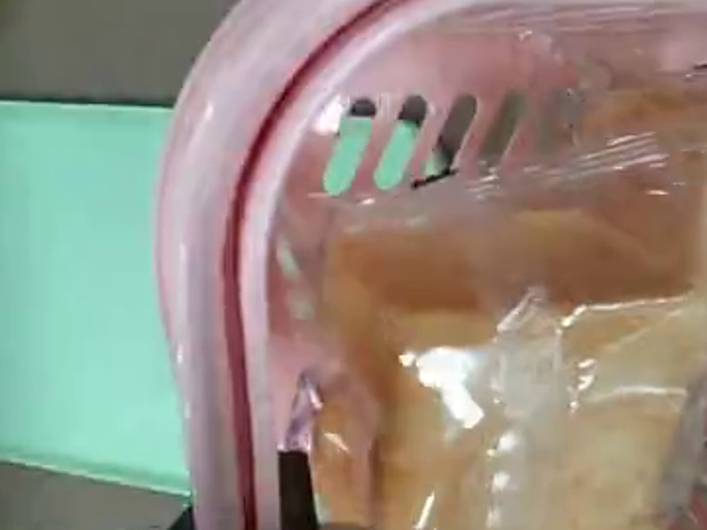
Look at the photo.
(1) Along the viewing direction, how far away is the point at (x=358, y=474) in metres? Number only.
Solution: 0.230
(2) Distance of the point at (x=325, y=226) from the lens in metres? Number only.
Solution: 0.242
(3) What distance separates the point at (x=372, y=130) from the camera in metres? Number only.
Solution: 0.240
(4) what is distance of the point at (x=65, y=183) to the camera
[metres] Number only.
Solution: 0.509
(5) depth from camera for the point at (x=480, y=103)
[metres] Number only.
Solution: 0.240
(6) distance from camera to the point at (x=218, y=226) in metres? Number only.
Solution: 0.096
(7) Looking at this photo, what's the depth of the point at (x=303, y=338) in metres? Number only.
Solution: 0.238
